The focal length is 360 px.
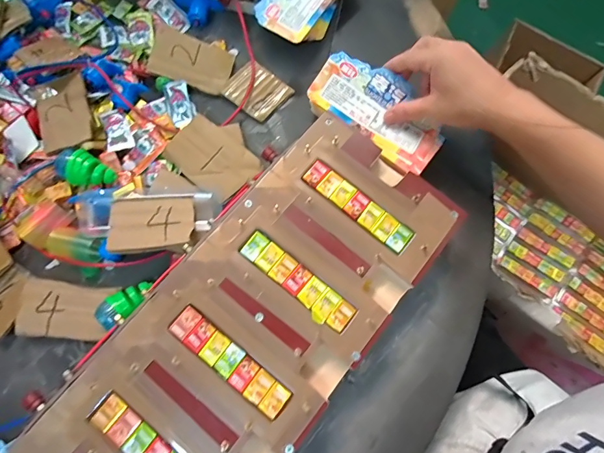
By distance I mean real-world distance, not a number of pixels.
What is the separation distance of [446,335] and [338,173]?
21.0 centimetres

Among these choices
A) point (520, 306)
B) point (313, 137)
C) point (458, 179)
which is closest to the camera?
point (313, 137)

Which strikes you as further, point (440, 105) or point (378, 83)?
point (378, 83)

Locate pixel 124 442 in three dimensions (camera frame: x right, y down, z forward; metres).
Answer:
(-0.143, 0.174, 0.291)

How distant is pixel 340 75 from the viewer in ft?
1.315

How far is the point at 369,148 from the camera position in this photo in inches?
14.64

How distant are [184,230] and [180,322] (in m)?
0.092

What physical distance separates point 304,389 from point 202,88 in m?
0.355

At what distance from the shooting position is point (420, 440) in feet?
1.231

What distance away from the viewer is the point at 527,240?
2.621 ft

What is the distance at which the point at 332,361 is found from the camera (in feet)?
1.064

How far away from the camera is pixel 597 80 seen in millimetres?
1012

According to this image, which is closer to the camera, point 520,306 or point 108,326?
point 108,326

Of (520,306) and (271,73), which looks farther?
(520,306)

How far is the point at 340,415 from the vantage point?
35.9 centimetres

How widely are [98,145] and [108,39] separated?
0.155 metres

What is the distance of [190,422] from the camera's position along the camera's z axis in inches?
11.72

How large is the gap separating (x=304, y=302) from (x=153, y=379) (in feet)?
0.469

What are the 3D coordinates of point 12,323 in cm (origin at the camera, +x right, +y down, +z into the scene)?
(-28.3, 9.5, 35.3)

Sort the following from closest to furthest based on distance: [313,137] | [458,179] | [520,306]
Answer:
[313,137] → [458,179] → [520,306]

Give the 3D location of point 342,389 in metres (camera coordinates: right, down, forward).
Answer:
(0.041, 0.165, 0.367)

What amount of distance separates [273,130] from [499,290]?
411mm

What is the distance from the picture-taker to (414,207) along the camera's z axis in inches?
14.10
